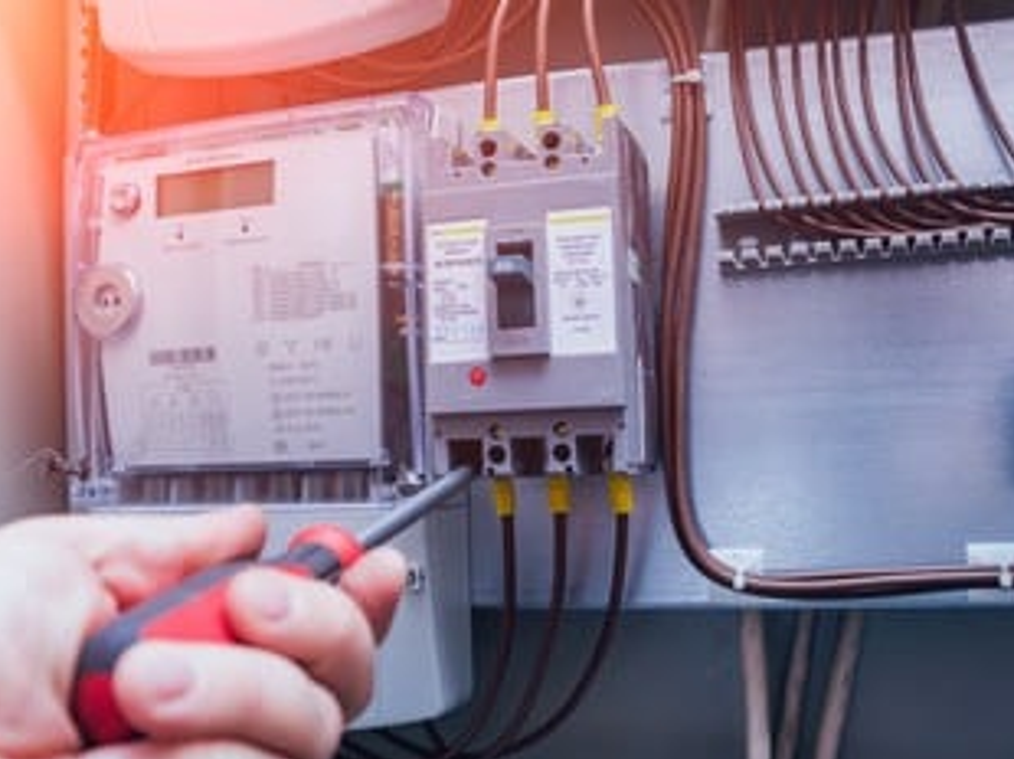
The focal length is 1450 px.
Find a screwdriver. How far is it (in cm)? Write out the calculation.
Location: (207, 603)
Edge pixels: (70, 698), (469, 469)
Apparent size = √((469 - 70)² + (698 - 469)²) = 460 px
Real size ≈ 17.0 cm
Depth = focal length · real size / apparent size = 1450 · 17.0 / 460 = 53.6 cm
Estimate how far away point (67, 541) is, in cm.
60.0
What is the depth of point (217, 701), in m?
0.525
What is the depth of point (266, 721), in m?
0.543
